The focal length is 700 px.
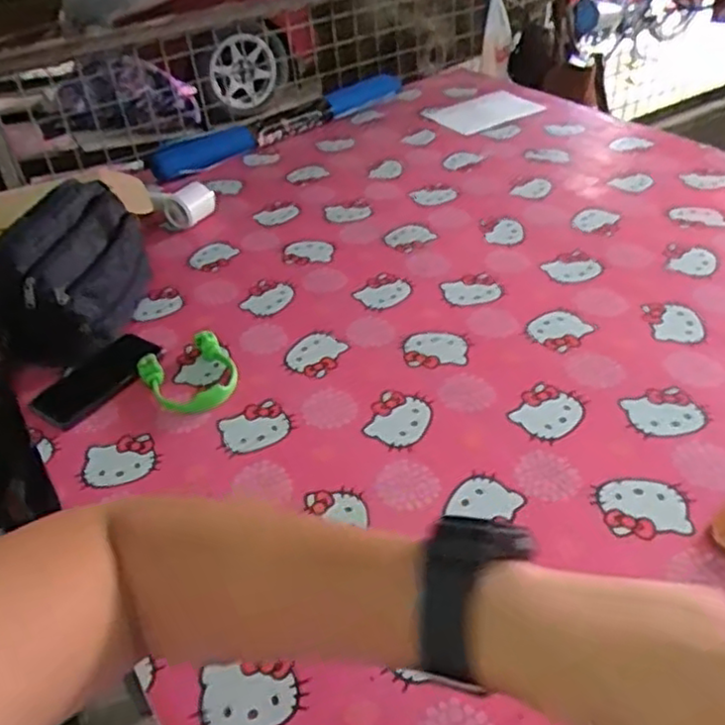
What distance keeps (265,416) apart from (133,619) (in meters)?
0.494

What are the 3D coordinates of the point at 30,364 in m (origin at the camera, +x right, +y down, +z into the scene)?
(-0.421, 0.003, 0.888)

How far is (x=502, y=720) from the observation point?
0.539m

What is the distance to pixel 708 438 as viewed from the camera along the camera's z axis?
2.420 ft

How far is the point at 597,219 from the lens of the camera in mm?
1090

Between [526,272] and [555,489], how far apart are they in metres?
0.401

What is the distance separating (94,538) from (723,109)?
272.4cm

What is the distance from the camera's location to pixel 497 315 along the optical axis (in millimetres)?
930

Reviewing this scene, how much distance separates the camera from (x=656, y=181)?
3.965 feet

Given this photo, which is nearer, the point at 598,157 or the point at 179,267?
the point at 179,267

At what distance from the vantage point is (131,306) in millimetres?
1001

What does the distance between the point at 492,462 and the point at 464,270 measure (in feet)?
1.178

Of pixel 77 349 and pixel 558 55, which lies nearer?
pixel 77 349

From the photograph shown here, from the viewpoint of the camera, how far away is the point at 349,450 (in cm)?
77.5

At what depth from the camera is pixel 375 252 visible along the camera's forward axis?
108.5 centimetres

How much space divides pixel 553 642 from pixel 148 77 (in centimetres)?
157.3

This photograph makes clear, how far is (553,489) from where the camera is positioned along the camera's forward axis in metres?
0.702

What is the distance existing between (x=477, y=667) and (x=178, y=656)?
5.61 inches

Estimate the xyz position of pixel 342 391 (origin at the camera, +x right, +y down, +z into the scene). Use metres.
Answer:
(-0.024, 0.035, 0.838)

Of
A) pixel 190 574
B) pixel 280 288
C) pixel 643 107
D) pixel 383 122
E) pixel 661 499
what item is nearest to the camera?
pixel 190 574

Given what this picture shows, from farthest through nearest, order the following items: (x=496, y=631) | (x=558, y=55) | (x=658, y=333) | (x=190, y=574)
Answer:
(x=558, y=55), (x=658, y=333), (x=190, y=574), (x=496, y=631)

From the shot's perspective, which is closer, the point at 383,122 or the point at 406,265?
the point at 406,265

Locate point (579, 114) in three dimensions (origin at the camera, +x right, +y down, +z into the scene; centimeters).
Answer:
(44.4, -50.7, 143.1)
